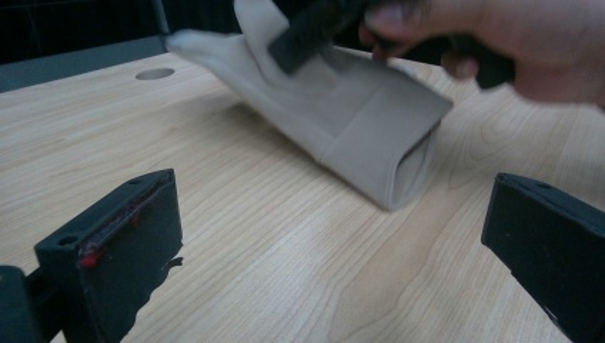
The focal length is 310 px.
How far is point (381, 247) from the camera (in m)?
0.165
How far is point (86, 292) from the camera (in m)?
0.055
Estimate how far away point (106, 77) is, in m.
0.410
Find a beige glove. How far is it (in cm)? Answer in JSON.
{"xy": [351, 109], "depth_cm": 20.6}
